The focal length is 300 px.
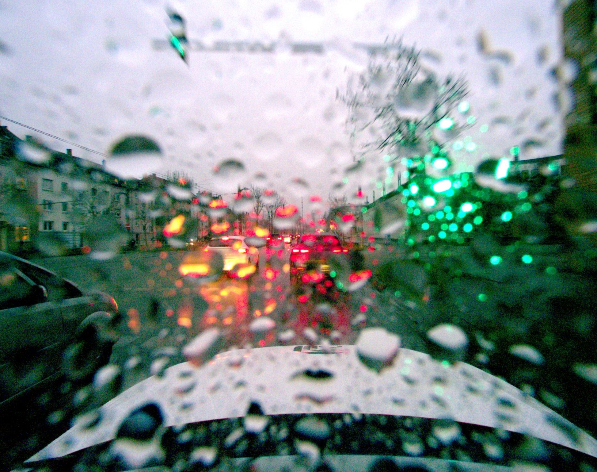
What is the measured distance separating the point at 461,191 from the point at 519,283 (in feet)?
80.8

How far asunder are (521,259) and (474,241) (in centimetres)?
1859

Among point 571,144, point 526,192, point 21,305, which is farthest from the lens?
point 526,192

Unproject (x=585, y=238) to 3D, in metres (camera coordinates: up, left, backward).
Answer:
(-0.07, -10.23, -10.04)

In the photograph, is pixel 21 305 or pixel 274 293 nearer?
pixel 21 305

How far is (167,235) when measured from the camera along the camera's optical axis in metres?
81.0

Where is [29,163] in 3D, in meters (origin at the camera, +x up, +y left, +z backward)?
(10.21, 37.84, -44.00)

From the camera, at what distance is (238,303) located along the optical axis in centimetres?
1049

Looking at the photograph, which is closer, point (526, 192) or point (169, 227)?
point (526, 192)

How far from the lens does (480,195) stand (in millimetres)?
28188

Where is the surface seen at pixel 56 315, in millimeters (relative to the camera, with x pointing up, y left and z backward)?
(-718, 2213, -2868)

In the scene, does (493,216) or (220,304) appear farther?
(493,216)

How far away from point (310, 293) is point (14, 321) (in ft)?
20.8

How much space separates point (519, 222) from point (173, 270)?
31517 millimetres

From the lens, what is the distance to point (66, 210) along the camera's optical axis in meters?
49.8

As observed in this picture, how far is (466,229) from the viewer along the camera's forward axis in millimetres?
28246

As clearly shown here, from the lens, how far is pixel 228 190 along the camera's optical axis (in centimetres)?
3404

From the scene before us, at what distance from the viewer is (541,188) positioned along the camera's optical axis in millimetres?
27674

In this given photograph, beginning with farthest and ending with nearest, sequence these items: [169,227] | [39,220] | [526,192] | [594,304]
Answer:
[169,227]
[39,220]
[526,192]
[594,304]

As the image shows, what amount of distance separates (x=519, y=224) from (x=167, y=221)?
7767cm

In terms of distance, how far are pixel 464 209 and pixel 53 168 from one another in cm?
5760

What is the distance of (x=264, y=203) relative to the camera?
40170mm

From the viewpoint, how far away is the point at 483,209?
28148mm
